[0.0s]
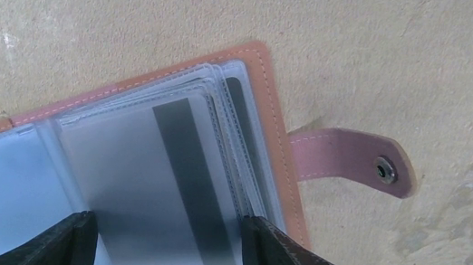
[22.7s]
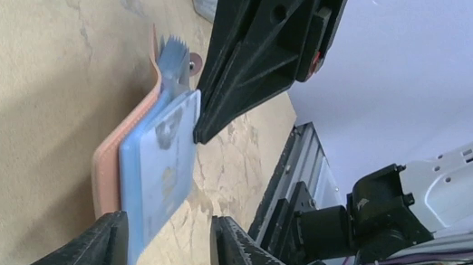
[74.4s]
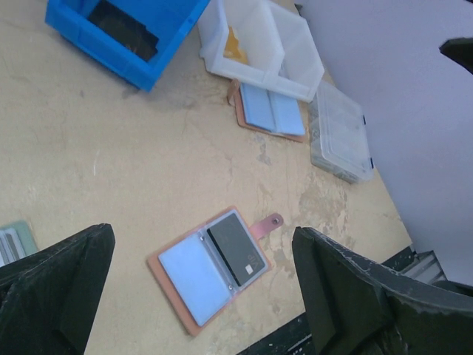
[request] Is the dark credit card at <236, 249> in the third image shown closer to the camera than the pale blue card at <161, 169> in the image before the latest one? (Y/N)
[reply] N
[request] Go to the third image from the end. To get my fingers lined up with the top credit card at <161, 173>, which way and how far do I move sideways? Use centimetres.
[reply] 0.2 to the left
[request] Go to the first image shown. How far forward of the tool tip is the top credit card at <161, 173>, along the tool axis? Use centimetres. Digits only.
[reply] 1.2
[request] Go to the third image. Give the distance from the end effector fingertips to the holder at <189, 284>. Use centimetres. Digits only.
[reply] 25.3
